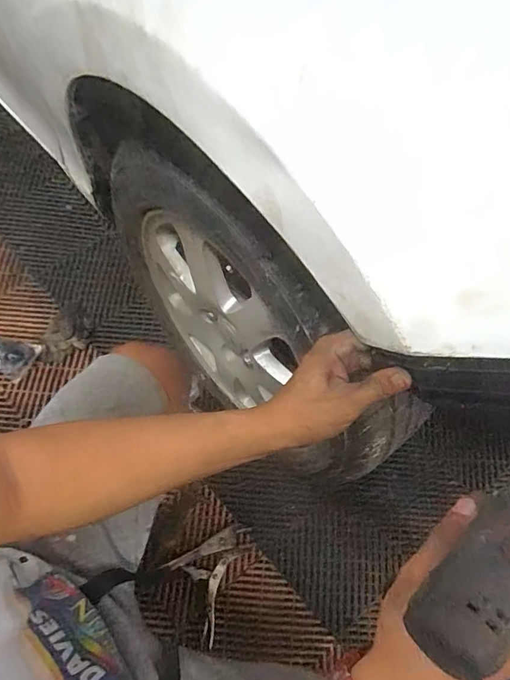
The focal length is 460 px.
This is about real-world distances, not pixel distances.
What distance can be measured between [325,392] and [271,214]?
145mm

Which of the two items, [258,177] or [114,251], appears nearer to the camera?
[258,177]

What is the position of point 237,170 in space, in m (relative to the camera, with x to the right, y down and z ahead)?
(-0.011, -0.116, 0.362)

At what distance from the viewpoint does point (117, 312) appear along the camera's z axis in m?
1.028

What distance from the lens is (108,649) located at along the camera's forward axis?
400 mm

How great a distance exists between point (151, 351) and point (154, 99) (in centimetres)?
32.8

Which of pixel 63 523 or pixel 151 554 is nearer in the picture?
pixel 63 523

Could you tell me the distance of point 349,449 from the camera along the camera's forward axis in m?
0.555

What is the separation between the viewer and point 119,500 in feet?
1.268

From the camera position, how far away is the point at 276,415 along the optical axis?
386mm

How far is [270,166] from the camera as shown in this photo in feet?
1.100

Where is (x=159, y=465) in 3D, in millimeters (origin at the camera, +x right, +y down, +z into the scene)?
(-82, 114, 387)

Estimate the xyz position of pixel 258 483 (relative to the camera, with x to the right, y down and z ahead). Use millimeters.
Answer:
(9, 296, 875)

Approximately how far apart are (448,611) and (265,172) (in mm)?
294

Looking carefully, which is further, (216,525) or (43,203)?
(43,203)

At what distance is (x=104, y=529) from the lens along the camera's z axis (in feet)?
1.718

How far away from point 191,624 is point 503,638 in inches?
27.86

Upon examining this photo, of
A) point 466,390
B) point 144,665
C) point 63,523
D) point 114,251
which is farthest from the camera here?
point 114,251

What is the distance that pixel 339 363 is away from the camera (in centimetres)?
39.3

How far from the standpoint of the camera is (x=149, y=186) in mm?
596

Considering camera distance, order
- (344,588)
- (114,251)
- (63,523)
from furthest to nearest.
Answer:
(114,251)
(344,588)
(63,523)

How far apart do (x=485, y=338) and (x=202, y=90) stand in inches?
9.88

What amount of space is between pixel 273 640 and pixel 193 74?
80.6 cm
